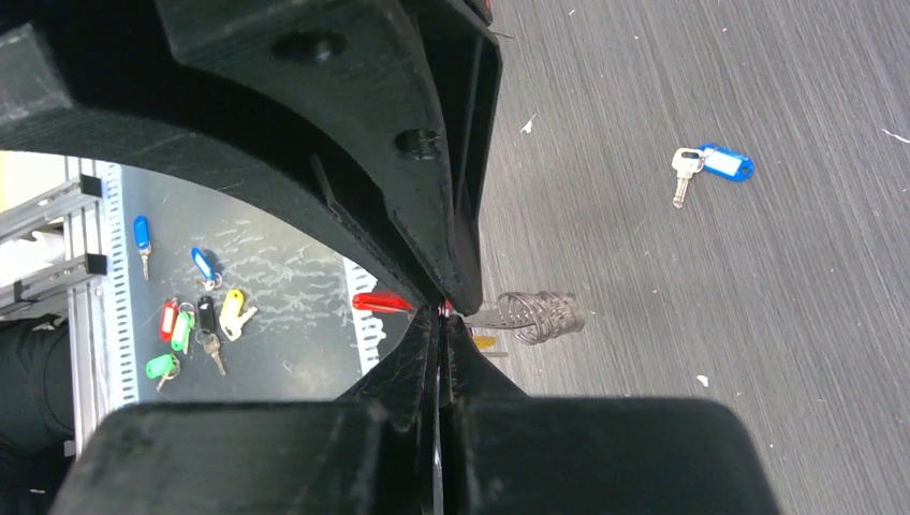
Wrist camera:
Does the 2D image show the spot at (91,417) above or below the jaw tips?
Below
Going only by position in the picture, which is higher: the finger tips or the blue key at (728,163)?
The blue key at (728,163)
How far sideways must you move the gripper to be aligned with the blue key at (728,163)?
Right: 24.2 cm
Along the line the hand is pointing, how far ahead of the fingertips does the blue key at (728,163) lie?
23.4 cm
